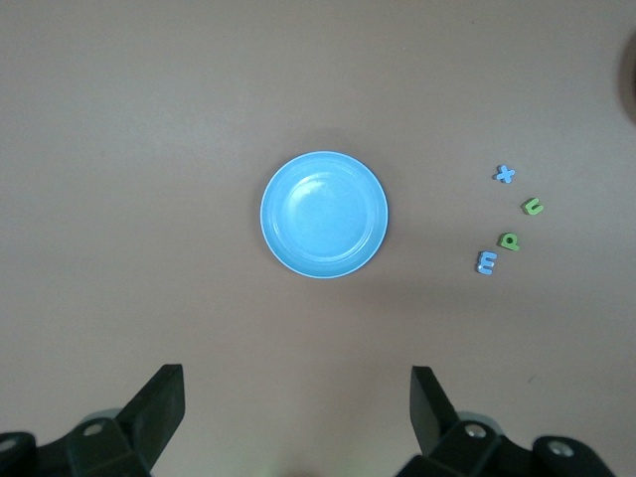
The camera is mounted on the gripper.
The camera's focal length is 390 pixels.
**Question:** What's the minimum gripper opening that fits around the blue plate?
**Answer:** 198 mm

